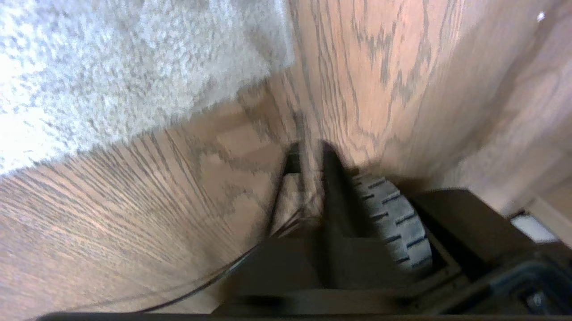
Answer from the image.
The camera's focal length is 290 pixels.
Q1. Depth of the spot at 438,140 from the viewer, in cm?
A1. Approximately 44.9 cm.

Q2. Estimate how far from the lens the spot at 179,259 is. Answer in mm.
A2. 362 mm or so.

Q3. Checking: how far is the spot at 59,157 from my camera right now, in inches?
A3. 7.5 in, roughly.

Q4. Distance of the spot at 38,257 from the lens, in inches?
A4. 9.8 in from the camera.

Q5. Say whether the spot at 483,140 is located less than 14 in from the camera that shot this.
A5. Nope

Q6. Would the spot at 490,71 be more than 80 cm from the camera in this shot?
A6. Nope

